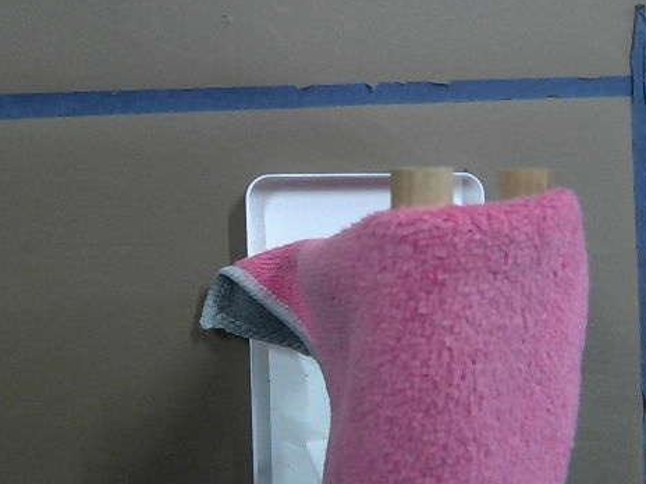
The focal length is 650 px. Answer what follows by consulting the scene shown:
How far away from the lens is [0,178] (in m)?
0.264

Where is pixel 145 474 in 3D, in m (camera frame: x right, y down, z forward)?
(-0.076, 0.100, 0.280)

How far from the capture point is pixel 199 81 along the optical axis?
0.903ft

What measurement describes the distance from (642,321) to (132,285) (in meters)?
0.244

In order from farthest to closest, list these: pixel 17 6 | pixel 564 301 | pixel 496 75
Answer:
pixel 496 75, pixel 17 6, pixel 564 301

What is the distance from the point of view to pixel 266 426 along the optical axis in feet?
0.939

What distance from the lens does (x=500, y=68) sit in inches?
11.70

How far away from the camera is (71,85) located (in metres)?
0.267

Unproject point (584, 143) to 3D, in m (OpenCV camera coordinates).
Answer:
(0.126, -0.047, 0.307)

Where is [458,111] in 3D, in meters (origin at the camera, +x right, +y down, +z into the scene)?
(0.062, -0.060, 0.295)

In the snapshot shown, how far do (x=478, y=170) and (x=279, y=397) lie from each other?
0.137m

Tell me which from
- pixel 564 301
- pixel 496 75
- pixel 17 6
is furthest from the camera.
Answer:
pixel 496 75

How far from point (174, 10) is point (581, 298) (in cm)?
20.3

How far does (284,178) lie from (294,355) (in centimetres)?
7.8

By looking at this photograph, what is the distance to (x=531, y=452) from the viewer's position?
14.2cm

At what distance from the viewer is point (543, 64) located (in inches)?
11.84

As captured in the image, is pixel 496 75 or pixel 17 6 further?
pixel 496 75

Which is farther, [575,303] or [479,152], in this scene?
[479,152]

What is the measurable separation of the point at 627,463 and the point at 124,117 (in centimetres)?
29.1

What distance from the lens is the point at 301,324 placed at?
0.184m

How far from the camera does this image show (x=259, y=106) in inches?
11.02

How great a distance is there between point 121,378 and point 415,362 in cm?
17.4
